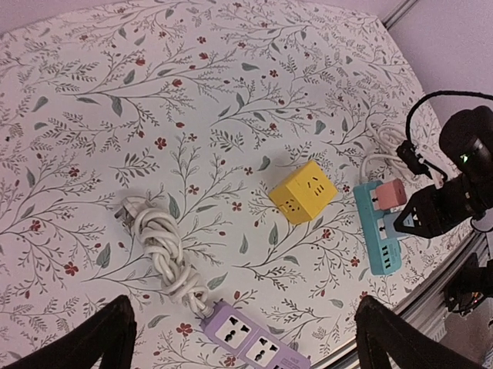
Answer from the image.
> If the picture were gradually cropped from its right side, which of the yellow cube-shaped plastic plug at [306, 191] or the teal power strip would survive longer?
The yellow cube-shaped plastic plug
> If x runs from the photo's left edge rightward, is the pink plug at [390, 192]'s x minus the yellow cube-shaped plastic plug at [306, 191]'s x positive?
Yes
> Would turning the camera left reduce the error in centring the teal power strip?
No
